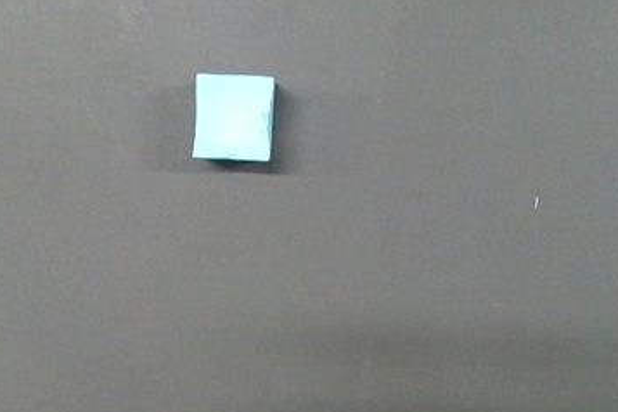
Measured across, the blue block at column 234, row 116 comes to 0.060 m.
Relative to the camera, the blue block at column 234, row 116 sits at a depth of 0.500 m.
